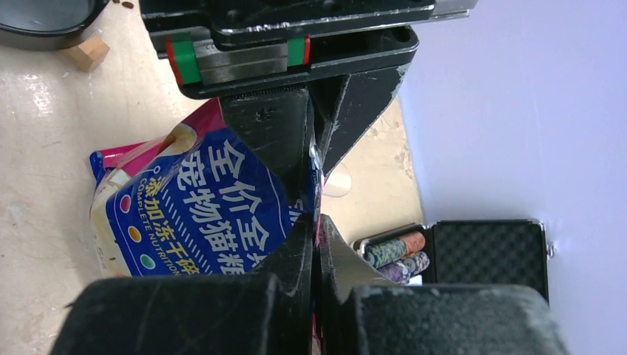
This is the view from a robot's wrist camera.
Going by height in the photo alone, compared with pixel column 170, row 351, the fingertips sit higher.
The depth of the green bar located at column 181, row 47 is 6 cm.
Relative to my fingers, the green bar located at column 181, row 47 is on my left.
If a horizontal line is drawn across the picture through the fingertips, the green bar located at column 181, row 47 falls above it.
